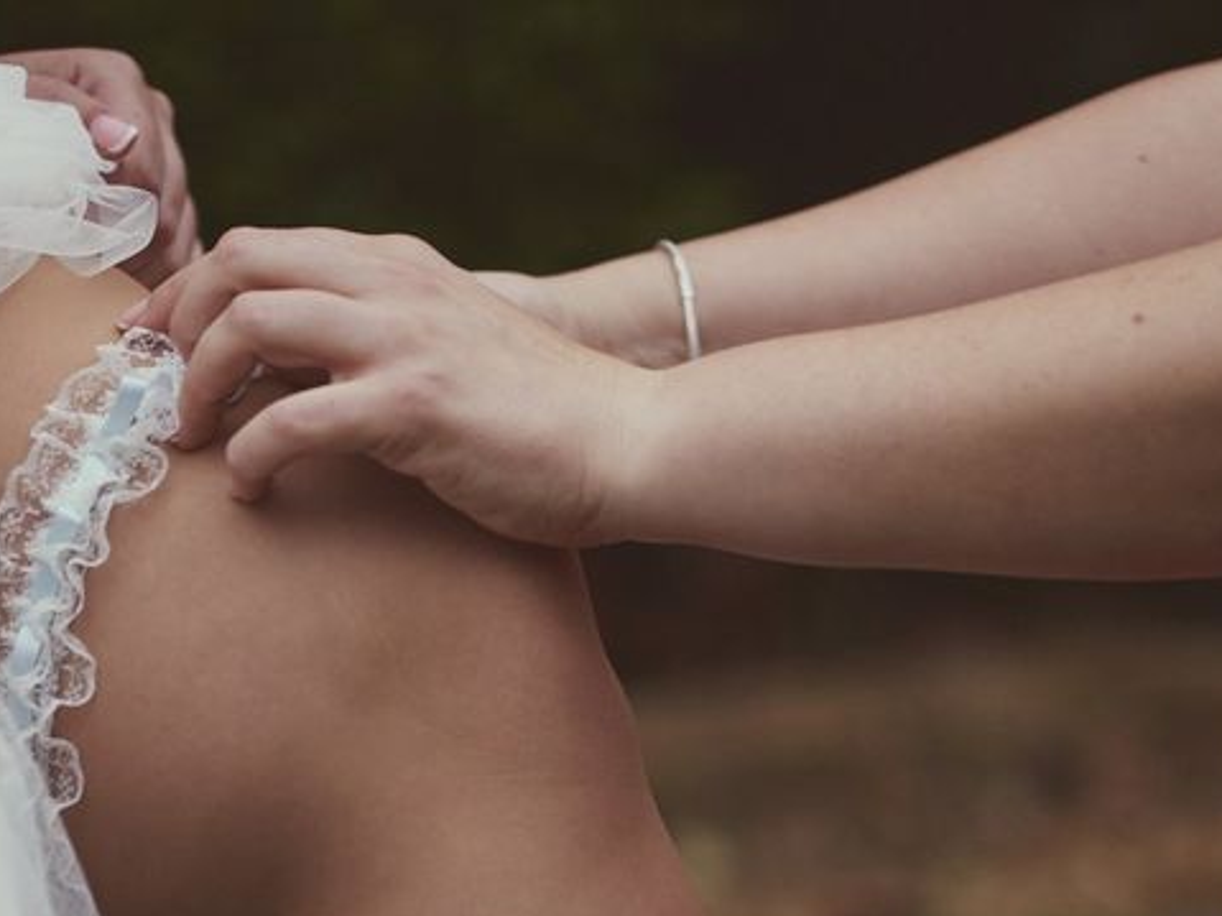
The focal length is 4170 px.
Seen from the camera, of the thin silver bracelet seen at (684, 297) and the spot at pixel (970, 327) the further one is the thin silver bracelet seen at (684, 297).
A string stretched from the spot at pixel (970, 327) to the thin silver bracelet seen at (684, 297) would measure 0.22 meters.
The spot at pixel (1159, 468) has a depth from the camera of 1.19 meters.
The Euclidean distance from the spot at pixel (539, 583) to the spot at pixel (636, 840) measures 0.08 meters.
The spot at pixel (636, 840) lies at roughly 1.21 meters from the camera.
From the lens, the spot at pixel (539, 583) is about 1.21 meters away.
